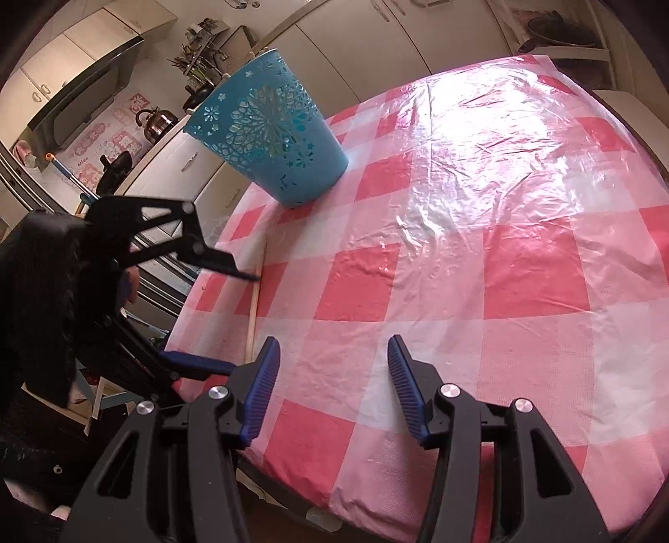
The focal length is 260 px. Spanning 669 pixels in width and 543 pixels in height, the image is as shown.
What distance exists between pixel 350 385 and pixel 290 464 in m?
0.06

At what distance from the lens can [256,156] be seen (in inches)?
8.70

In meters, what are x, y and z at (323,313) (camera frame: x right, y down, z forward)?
(-0.008, 0.023, 0.175)

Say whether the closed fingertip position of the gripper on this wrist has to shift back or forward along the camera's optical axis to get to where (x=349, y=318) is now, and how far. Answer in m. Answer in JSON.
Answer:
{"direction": "forward", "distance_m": 0.029}

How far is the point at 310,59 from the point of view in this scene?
0.84 metres

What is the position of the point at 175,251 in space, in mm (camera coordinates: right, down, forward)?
(-108, -20, 150)

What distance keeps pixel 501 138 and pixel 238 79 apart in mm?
226

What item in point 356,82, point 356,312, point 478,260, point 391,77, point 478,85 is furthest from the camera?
point 356,82

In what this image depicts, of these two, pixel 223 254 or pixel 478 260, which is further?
pixel 223 254

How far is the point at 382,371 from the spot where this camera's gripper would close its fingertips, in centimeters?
2.6

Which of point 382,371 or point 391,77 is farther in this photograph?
point 391,77

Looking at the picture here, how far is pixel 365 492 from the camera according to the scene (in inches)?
3.49

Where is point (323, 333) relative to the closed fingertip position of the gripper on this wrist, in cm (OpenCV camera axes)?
(-0.9, -0.2, 3.5)

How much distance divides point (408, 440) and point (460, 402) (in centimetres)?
4.2

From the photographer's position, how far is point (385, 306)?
147 mm

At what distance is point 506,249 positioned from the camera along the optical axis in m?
0.12

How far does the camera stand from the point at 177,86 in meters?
1.33

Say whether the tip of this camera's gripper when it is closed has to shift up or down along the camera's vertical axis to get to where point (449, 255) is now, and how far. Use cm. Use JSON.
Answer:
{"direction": "up", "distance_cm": 5.1}

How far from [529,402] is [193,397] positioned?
26.6cm

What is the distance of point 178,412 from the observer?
0.07 m

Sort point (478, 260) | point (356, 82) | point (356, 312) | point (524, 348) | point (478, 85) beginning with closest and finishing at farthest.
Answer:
point (524, 348) → point (478, 260) → point (356, 312) → point (478, 85) → point (356, 82)

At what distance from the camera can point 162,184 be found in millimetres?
1011

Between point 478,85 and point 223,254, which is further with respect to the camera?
point 478,85

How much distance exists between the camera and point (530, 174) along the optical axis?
0.12m

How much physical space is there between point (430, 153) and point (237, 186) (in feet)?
4.59

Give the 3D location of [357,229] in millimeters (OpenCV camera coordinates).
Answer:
(18, -41, 202)
